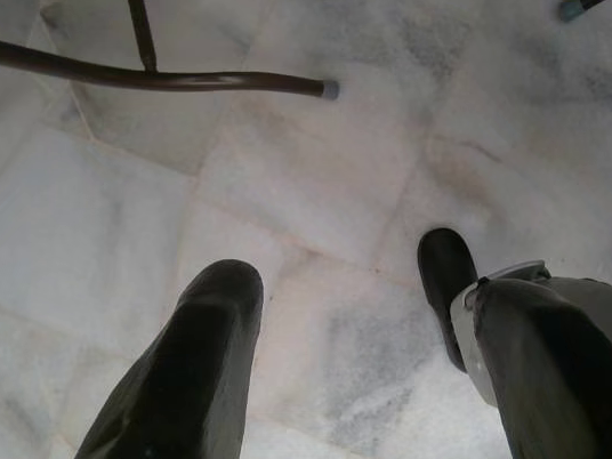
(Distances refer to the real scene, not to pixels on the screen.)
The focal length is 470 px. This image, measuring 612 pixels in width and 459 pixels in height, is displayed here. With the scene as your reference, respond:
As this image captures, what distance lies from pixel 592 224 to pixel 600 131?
120 millimetres

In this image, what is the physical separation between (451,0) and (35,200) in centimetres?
63.6

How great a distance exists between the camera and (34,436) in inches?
26.83

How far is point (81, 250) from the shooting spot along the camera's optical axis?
2.200 feet

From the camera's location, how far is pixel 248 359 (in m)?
0.090

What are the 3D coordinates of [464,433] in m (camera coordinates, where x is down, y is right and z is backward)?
(0.271, 0.210, -0.601)

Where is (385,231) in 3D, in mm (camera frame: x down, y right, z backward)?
(2, 106, -617)

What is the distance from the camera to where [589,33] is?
582 millimetres

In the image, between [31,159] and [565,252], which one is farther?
[31,159]

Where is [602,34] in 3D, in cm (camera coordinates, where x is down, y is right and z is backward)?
(-24.9, 37.9, -58.0)

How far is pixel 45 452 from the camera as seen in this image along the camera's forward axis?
0.679m

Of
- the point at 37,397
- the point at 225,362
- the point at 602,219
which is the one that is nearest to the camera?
the point at 225,362

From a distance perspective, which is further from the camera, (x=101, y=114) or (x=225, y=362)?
(x=101, y=114)

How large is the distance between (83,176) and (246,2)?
330mm

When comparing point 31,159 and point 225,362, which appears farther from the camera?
point 31,159

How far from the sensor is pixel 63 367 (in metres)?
0.673

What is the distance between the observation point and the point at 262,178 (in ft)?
2.086

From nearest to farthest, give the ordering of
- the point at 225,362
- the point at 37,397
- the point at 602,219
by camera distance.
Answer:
the point at 225,362 < the point at 602,219 < the point at 37,397

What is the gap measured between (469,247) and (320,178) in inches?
8.57

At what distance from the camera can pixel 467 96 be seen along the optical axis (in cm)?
60.3

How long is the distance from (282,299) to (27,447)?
434 mm

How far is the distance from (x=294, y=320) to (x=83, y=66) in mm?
384

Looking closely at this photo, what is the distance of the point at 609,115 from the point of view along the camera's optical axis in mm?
581
